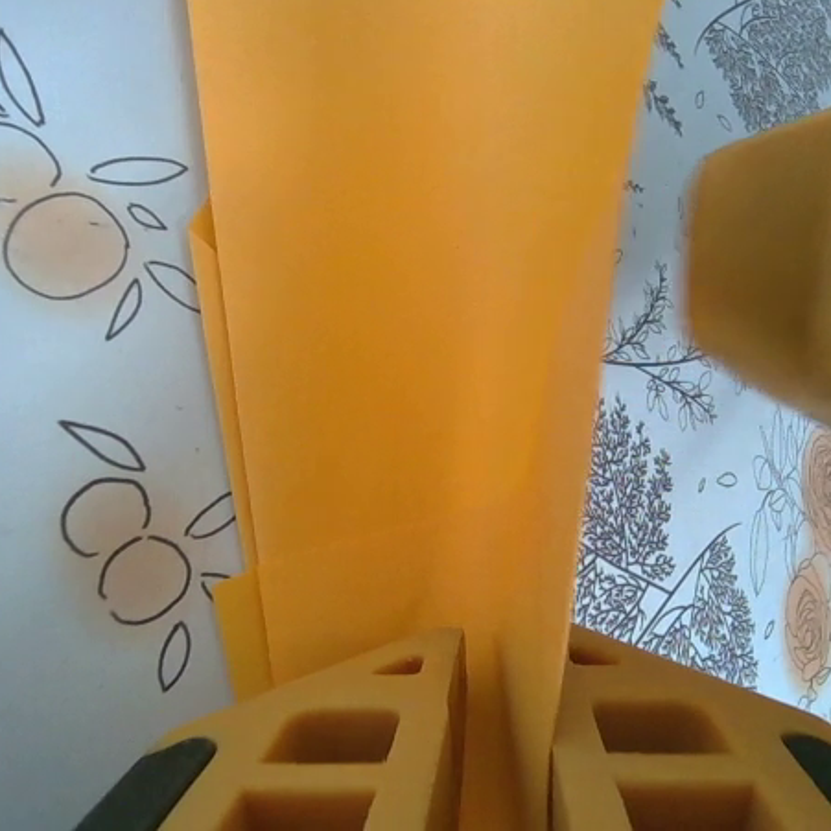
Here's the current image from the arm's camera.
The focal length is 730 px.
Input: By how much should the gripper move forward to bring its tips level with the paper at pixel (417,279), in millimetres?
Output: 29
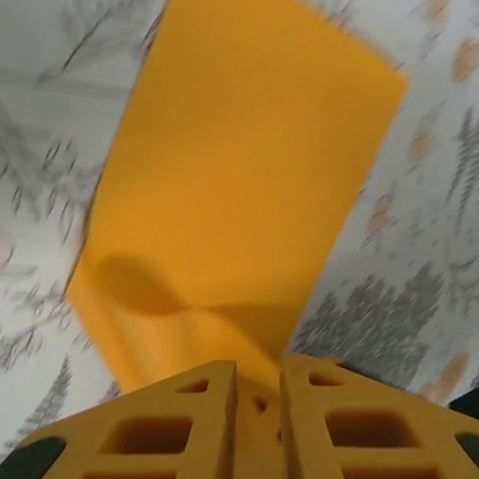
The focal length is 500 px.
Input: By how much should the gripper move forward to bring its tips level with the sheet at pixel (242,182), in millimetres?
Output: 71
